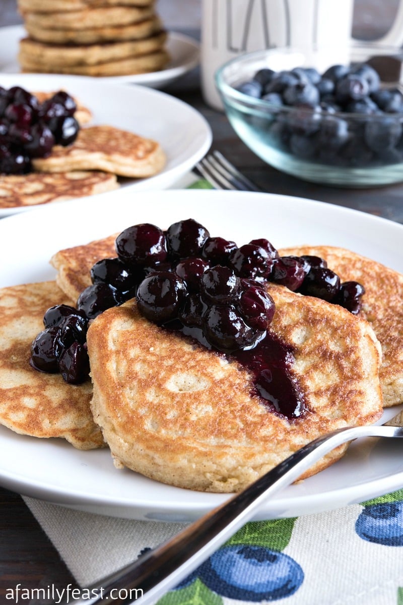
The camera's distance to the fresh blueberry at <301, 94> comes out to 48.7 cm.
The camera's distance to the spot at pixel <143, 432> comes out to 28.5 cm.
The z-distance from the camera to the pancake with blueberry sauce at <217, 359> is 30.4 cm.
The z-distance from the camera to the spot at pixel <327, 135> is 45.8 cm.
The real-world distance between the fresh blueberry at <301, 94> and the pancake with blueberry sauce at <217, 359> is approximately 22.0 cm.
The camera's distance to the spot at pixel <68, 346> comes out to 31.2 cm.
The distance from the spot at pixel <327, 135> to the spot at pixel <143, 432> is 21.5 cm.
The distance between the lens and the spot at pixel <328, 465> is 28.6 cm.
